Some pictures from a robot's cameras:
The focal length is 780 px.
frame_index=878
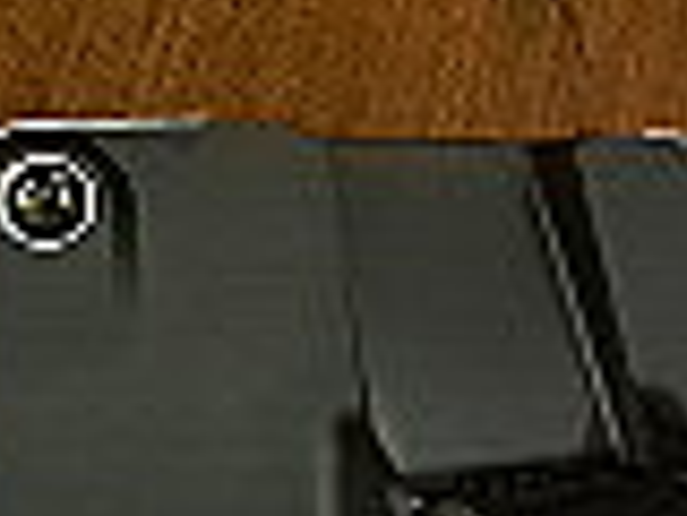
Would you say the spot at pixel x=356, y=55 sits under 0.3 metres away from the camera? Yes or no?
no
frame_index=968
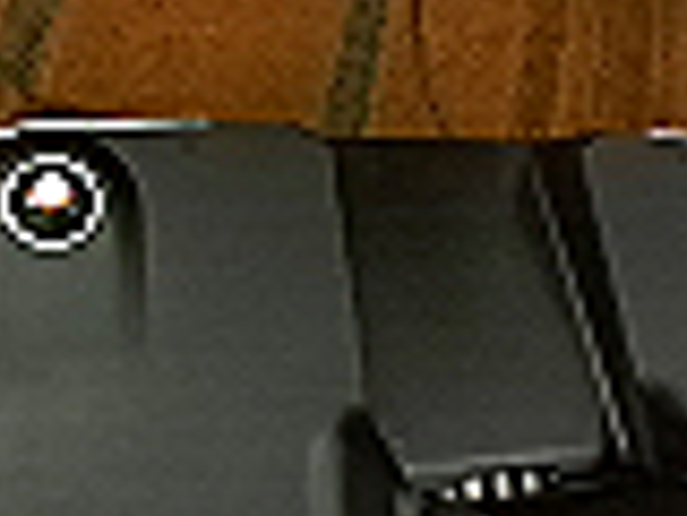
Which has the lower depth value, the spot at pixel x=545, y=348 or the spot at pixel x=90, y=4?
The spot at pixel x=545, y=348, I think.
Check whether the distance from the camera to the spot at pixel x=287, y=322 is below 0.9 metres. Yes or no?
yes
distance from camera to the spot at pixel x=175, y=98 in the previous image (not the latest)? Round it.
The spot at pixel x=175, y=98 in the previous image (not the latest) sits about 0.76 metres away.
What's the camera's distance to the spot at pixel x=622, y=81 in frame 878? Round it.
Looks like 0.98 metres.
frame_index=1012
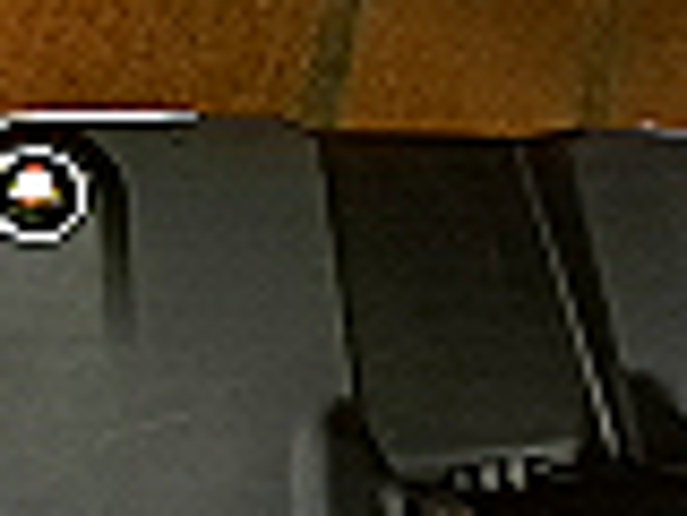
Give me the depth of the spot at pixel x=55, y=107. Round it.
That's 0.72 metres.
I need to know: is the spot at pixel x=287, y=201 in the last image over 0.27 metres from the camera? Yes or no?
yes
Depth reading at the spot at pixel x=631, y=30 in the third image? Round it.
It's about 0.99 metres away.
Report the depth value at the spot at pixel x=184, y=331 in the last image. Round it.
I'd estimate 0.43 metres.
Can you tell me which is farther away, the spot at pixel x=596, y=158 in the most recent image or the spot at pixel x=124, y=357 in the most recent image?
The spot at pixel x=596, y=158 in the most recent image, it's more distant.
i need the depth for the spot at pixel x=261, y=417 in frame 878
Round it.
I'd estimate 0.43 metres.
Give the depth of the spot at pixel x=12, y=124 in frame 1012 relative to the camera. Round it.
Roughly 0.44 metres.
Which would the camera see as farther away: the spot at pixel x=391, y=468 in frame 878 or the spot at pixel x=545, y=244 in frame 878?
The spot at pixel x=545, y=244 in frame 878, it's more distant.
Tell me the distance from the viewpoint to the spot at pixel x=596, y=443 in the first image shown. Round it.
That's 0.52 metres.
